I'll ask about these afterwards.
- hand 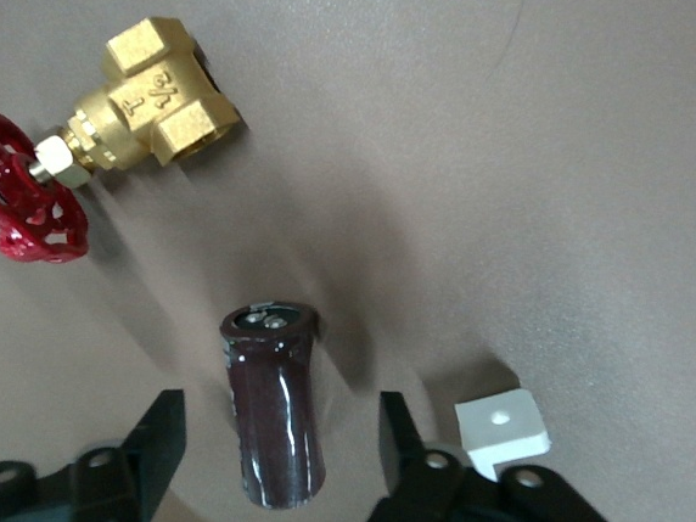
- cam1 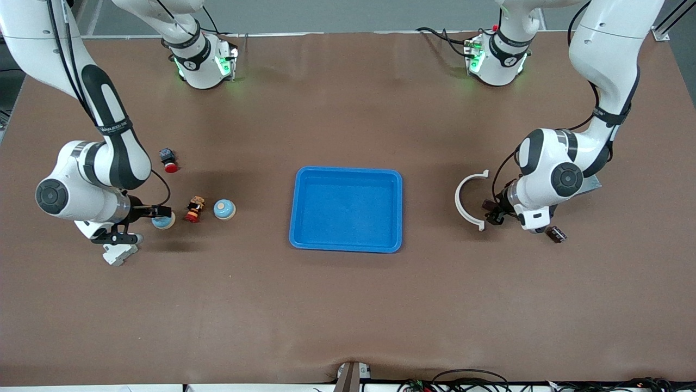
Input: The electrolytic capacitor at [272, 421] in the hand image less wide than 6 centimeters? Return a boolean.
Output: True
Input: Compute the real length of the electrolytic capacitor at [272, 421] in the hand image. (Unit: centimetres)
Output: 6.4 centimeters, roughly.
